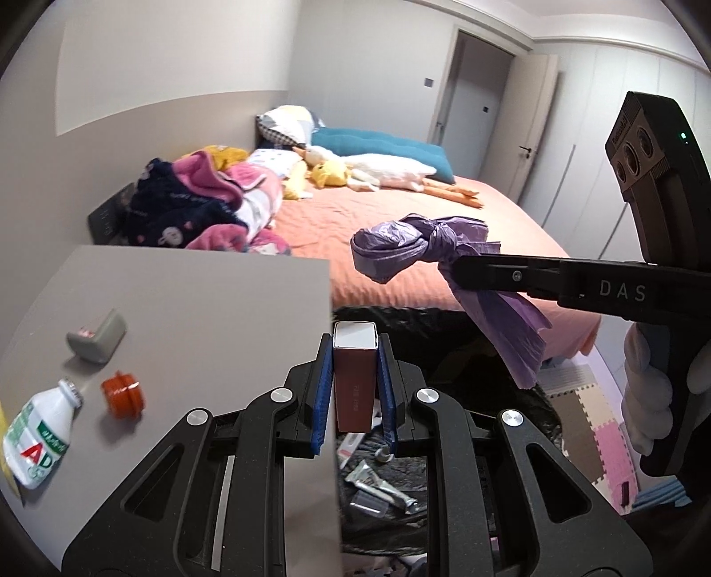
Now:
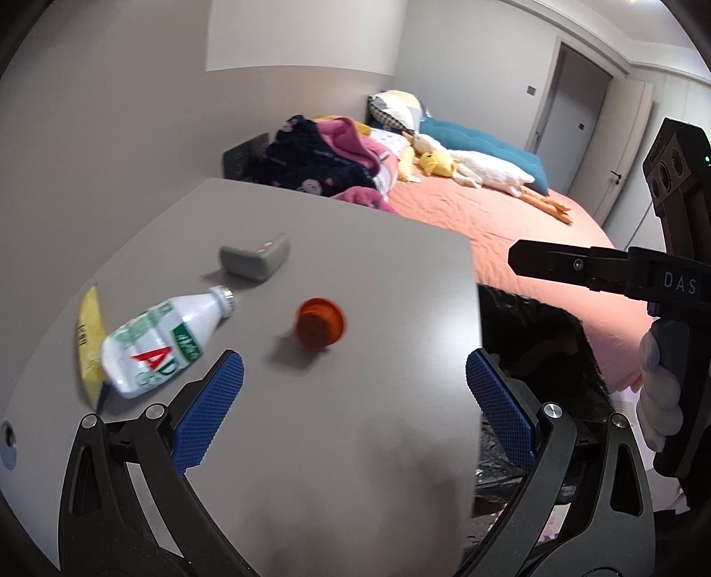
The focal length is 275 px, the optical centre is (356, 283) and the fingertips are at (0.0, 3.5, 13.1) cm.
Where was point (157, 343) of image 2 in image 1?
[32, 440]
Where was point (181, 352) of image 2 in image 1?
[50, 447]
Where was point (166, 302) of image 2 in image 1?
[30, 401]
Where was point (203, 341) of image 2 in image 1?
[64, 434]
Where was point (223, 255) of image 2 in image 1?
[70, 343]
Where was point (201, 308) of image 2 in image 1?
[55, 403]
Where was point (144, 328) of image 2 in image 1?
[21, 427]
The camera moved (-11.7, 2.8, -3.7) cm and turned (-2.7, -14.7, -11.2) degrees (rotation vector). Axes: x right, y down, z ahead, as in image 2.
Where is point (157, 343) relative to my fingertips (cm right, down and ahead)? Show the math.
Same point in image 1: (32, 440)
Lens distortion: too large to triangulate
Estimated depth ≈ 17.9 cm
Right of the camera ≈ -16.4 cm
Down from the camera ≈ 5.0 cm
Offset = (right, down, depth) - fingertips = (-16.4, 5.0, 17.9) - (0.0, 3.5, 13.1) = (-16.4, 1.5, 4.8) cm
Between the fingers? no
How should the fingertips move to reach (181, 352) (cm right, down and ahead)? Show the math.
Same point in image 1: (50, 447)
Lens distortion: too large to triangulate
Estimated depth ≈ 19.2 cm
Right of the camera ≈ -14.7 cm
Down from the camera ≈ 5.9 cm
Offset = (right, down, depth) - fingertips = (-14.7, 5.9, 19.2) - (0.0, 3.5, 13.1) = (-14.7, 2.4, 6.1) cm
Between the fingers? no
